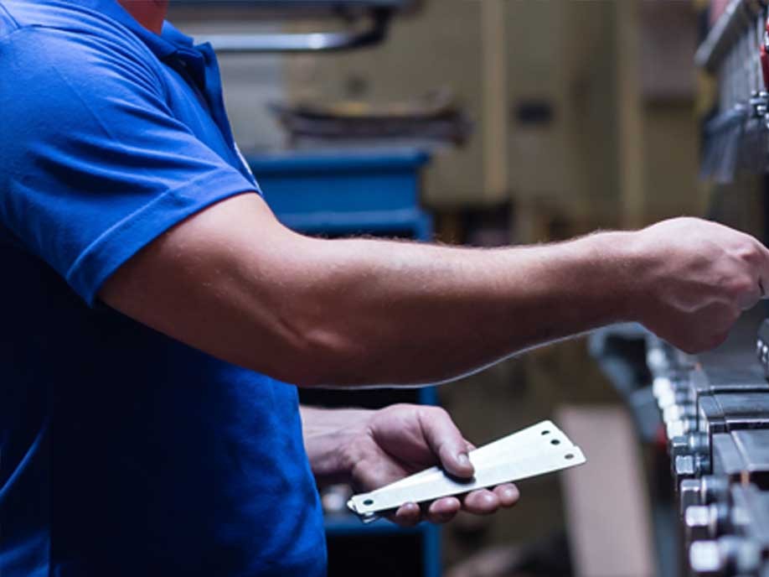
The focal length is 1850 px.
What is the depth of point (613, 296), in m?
1.277
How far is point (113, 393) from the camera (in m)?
1.357
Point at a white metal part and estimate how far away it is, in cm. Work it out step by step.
Pixel: (487, 469)
Endpoints: (349, 508), (570, 441)
Size in pixels = sqrt((570 - 349)^2 + (508 - 441)^2) = 231 px
Actual size: about 18.0 cm
Depth = focal length * actual size / size in pixels = 1850 * 18.0 / 231 = 144.2 cm
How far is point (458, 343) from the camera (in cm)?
128.0
